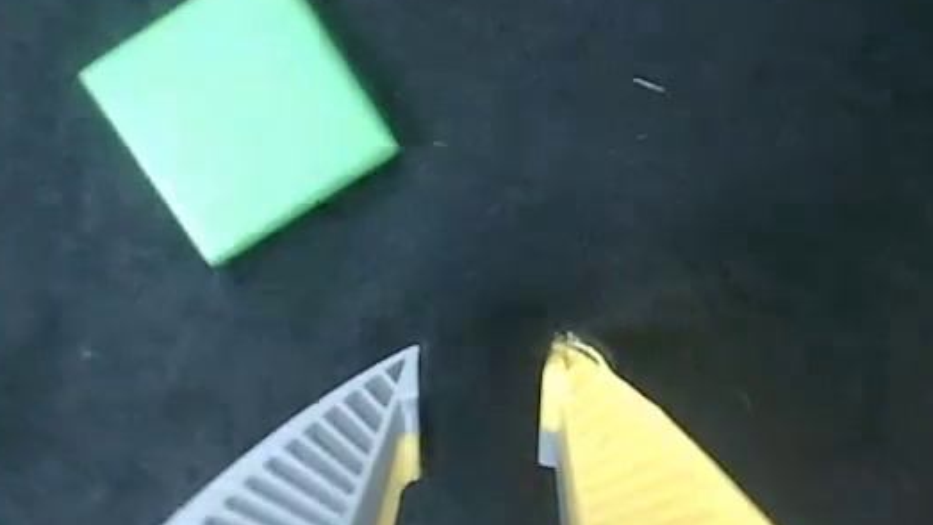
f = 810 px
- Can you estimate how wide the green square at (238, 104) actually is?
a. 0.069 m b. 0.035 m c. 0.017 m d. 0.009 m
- b
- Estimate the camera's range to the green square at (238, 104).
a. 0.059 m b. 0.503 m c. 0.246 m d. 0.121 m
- d
